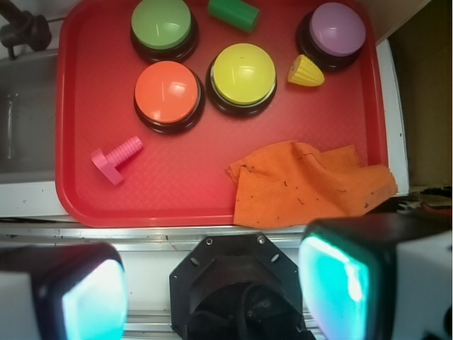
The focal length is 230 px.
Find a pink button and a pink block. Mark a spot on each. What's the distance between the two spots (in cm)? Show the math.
Pink button: pixel (337, 27), depth ≈ 27.6 cm
Pink block: pixel (115, 158), depth ≈ 26.0 cm
Offset in the image plane ≈ 31.3 cm
Depth offset = 27.6 - 26.0 = 1.6 cm
Straight-line distance = sqrt(offset in the image plane^2 + depth offset^2) = sqrt(31.3^2 + 1.6^2) = 31.3 cm
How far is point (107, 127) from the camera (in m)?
0.289
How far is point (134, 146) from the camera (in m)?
0.270
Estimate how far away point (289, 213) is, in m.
0.275
